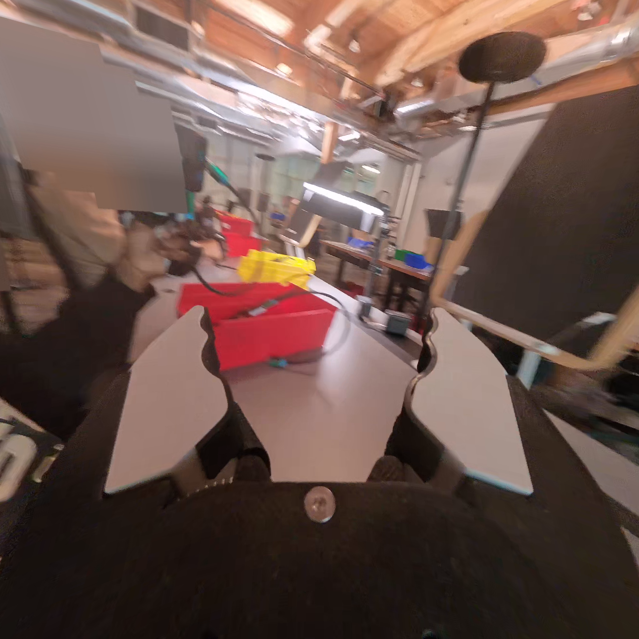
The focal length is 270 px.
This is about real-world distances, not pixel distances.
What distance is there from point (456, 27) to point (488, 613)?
15.478ft

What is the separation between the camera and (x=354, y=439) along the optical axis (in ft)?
1.29

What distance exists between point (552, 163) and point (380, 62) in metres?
5.10

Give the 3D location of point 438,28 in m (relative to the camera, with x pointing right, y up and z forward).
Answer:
(1.427, 3.490, 3.215)

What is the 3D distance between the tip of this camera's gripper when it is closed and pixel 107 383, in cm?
42.6

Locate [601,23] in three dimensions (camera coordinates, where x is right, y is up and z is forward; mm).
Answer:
(2571, 2705, 2447)

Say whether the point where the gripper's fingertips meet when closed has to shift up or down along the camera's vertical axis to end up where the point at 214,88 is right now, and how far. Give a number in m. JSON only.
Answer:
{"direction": "up", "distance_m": 4.042}

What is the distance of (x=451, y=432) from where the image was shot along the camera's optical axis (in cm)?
6.7

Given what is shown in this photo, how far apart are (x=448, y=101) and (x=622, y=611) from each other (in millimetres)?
4698

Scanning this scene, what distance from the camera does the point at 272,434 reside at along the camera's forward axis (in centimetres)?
37.4

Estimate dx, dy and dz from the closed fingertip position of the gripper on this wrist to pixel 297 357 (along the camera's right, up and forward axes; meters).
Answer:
(-0.048, -0.091, 0.434)

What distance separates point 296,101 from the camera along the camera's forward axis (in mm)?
4353

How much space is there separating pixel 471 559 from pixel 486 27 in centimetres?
440.1

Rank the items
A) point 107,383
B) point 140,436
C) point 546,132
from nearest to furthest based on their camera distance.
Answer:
1. point 140,436
2. point 107,383
3. point 546,132

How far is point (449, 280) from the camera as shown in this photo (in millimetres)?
624

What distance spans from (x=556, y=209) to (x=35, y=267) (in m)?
3.90

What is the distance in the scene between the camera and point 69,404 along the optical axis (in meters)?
0.34

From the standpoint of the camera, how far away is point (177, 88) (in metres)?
4.61

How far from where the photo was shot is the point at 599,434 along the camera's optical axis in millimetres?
1602

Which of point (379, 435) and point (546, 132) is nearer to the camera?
point (379, 435)

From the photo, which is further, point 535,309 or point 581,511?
point 535,309

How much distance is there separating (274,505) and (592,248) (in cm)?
60.1

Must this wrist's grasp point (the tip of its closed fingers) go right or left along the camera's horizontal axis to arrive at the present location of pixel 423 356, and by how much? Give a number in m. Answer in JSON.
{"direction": "right", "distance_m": 0.039}

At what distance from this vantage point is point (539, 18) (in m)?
2.80

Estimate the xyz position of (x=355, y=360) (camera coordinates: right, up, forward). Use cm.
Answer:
(8.3, -9.4, 61.9)

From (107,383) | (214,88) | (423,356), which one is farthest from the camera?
(214,88)
